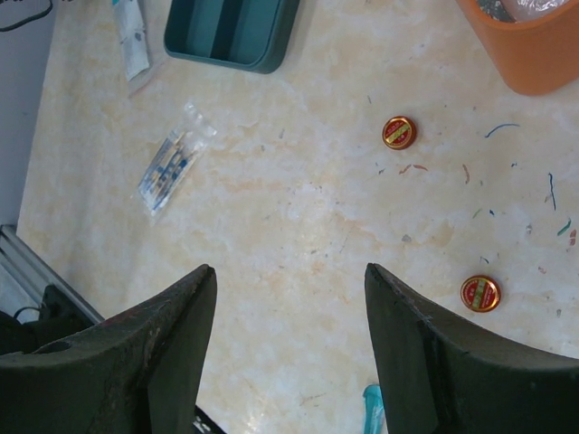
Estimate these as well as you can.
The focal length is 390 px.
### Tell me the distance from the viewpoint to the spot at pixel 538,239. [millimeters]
253

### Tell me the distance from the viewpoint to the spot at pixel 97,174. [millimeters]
553

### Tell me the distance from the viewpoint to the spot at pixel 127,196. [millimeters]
512

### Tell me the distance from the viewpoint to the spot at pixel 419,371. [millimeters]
85

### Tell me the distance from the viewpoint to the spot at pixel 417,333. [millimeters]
86

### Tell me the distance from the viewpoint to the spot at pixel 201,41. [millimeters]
436

